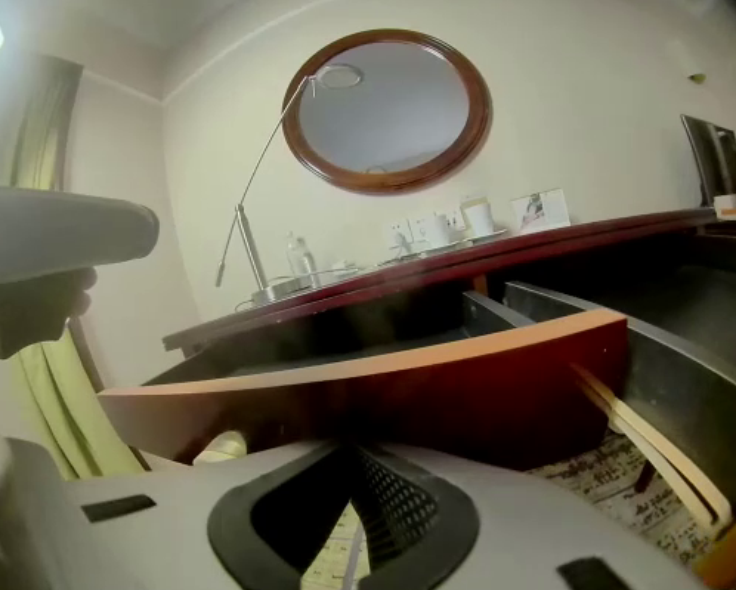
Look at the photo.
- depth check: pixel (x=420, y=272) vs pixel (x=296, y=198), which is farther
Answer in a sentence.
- I think pixel (x=296, y=198).
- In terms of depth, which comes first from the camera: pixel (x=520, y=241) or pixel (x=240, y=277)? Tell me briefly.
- Pixel (x=520, y=241), by the look of it.
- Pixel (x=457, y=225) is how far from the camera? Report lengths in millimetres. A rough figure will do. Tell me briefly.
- About 760mm from the camera.
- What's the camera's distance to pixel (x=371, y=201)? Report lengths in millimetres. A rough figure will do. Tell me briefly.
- Looks like 798mm.
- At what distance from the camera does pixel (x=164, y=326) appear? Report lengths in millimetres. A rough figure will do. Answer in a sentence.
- It's roughly 766mm from the lens.
